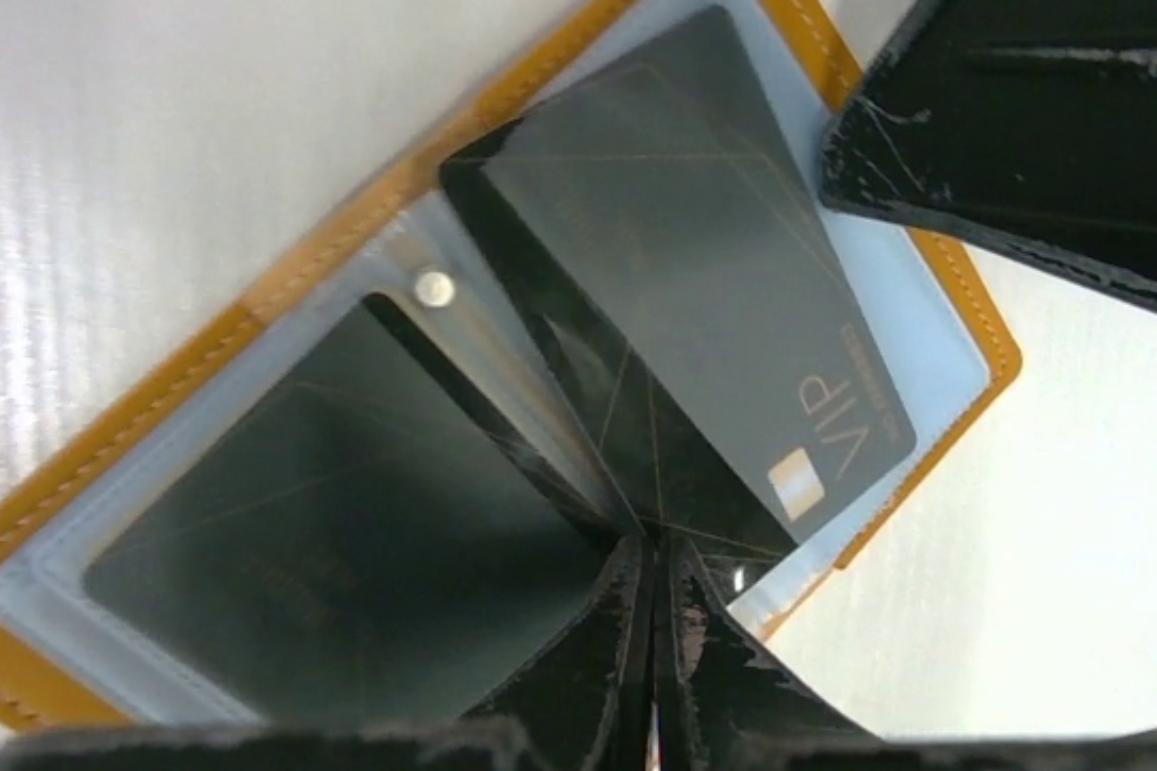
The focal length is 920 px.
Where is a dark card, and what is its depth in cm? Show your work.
Location: (363, 559)
Edges: (227, 691), (503, 424)
Apparent size = √((503 − 227)² + (691 − 424)²) = 384 px
Real size ≈ 5.4 cm
Distance = focal length × real size / apparent size = 920 × 5.4 / 384 = 12.9 cm
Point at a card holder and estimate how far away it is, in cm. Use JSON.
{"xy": [292, 559], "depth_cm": 12.9}
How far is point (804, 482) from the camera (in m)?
0.163
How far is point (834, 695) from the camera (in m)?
0.187
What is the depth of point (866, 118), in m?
0.144
